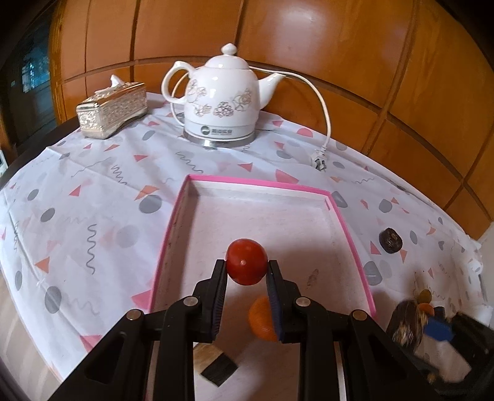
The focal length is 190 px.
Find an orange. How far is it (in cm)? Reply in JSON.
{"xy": [261, 318], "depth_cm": 11.6}
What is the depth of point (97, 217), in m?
0.18
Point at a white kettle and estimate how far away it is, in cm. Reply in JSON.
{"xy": [222, 102], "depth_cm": 26.9}
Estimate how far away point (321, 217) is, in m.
0.24
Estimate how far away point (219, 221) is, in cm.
20.9
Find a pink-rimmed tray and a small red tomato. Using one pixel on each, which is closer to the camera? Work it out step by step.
Pink-rimmed tray: pixel (259, 182), depth ≈ 22.8 cm
Small red tomato: pixel (246, 261), depth ≈ 10.9 cm
Compare the depths: 10.9 < 22.8
Closer: small red tomato
